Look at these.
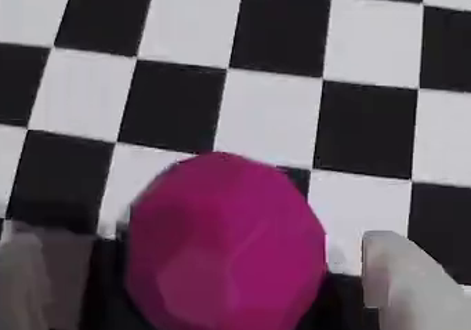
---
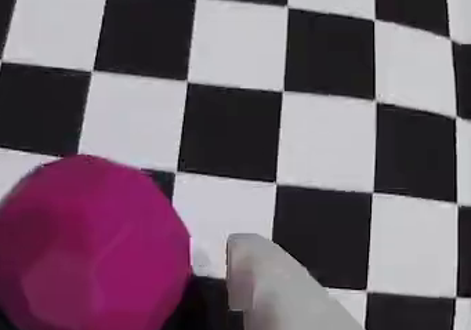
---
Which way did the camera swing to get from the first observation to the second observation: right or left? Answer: right
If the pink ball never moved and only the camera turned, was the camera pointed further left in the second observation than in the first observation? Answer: no
